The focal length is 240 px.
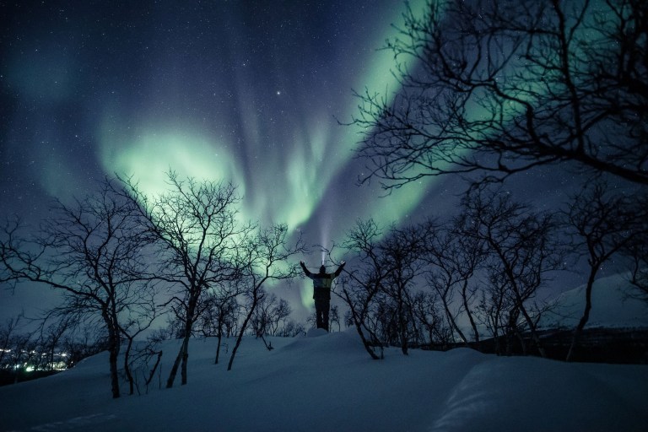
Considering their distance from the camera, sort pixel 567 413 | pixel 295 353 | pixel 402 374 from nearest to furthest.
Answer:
1. pixel 567 413
2. pixel 402 374
3. pixel 295 353

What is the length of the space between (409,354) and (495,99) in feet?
25.7

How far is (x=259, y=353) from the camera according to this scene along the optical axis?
1827cm

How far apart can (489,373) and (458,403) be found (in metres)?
1.09

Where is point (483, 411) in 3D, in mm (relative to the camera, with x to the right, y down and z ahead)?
(1875, 2290, 2865)

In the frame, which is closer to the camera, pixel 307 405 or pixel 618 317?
pixel 307 405

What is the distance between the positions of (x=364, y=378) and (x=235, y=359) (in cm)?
1416

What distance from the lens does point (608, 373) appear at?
3.70 meters

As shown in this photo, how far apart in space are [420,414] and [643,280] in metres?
18.6

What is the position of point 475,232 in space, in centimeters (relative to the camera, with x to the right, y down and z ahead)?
(765, 83, 1234)

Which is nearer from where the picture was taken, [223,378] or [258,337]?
[223,378]

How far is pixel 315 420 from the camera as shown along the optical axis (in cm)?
415

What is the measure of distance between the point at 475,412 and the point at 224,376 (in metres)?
8.95

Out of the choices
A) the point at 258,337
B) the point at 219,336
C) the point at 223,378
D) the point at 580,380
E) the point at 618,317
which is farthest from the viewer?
the point at 618,317

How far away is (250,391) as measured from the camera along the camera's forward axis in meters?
6.20

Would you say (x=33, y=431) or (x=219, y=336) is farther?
(x=219, y=336)

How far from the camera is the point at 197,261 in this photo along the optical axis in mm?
10266

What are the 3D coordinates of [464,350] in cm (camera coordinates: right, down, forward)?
(369, 353, 641)

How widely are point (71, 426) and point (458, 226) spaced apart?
1494 centimetres

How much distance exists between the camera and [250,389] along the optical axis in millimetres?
6434

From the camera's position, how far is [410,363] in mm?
6652

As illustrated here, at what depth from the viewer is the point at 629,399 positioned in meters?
2.89

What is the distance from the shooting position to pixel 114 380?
8516 millimetres
